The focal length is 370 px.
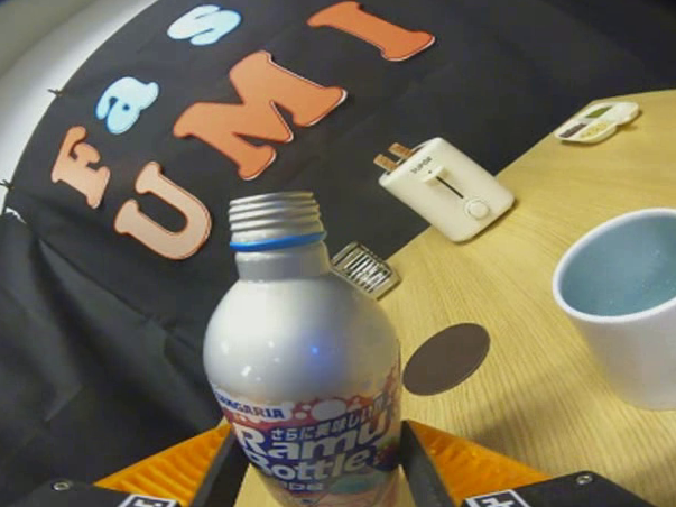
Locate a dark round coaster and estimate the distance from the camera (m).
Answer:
[446,358], 0.338 m

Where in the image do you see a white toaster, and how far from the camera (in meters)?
(445,186), 0.509 meters

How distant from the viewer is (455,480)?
8.6 cm

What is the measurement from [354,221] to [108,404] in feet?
3.511

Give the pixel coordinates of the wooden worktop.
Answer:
(593, 464)

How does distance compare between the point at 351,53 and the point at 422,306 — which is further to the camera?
the point at 351,53

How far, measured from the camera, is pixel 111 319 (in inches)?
47.21

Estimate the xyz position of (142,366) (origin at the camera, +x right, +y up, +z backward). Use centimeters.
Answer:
(-72.7, -46.4, -116.7)

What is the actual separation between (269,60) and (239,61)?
8.5 cm

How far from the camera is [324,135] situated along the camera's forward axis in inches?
33.70

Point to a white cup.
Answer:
[649,313]

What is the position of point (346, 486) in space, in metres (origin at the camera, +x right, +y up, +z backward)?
(0.005, -0.096, -0.108)

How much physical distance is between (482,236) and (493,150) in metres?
0.384

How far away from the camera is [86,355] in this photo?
105.3 cm

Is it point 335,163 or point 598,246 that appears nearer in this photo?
point 598,246

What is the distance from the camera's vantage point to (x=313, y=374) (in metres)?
0.095

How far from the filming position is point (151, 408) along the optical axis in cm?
108.7

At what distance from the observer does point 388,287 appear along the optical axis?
0.640 meters

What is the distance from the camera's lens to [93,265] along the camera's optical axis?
123.8 centimetres

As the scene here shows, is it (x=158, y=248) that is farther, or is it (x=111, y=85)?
(x=158, y=248)

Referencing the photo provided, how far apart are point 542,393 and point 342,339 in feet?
0.629
